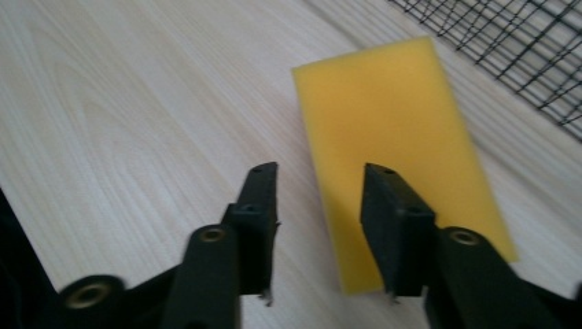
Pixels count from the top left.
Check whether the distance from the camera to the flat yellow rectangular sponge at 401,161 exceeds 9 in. nope
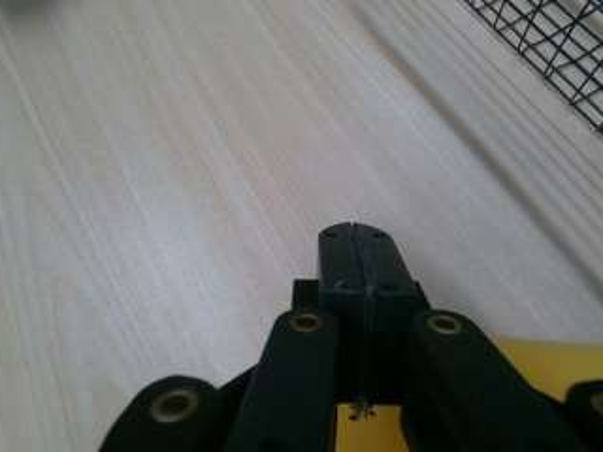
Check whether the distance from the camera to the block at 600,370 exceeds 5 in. nope
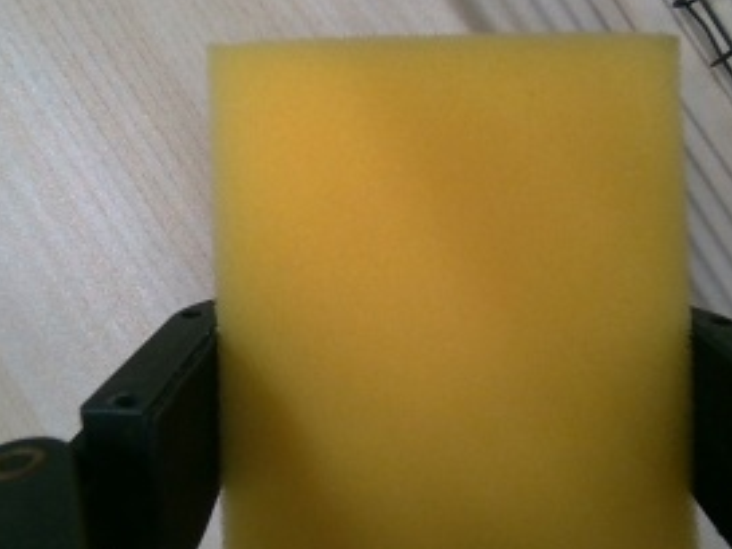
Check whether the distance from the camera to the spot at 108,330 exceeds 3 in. yep
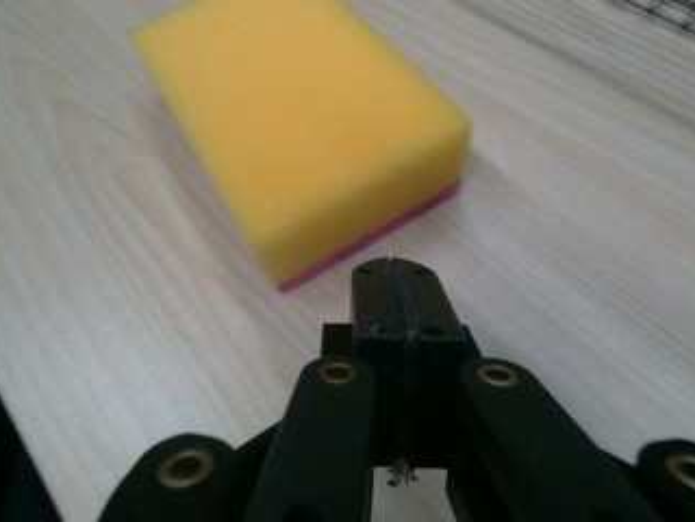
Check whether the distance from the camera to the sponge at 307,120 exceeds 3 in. yep
